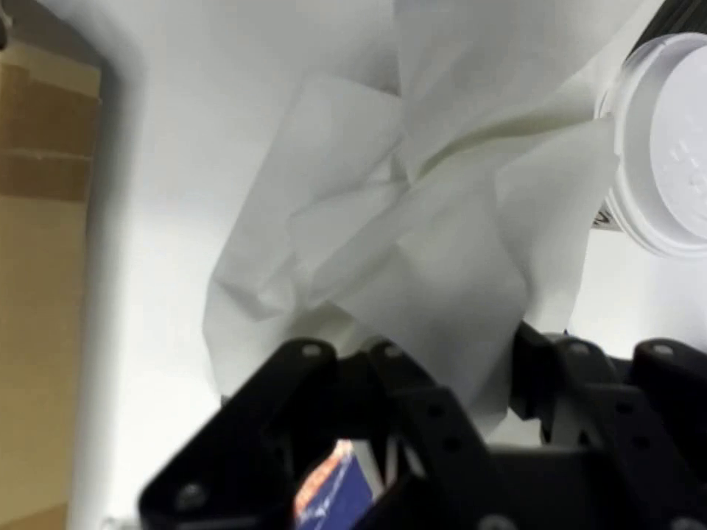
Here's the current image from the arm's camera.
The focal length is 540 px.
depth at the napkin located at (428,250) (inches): 6.0
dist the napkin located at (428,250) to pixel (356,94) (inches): 6.7
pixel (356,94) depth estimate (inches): 11.6
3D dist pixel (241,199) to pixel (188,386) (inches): 4.1
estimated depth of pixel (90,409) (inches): 11.1
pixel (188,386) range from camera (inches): 11.4
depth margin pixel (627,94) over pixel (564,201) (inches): 2.4
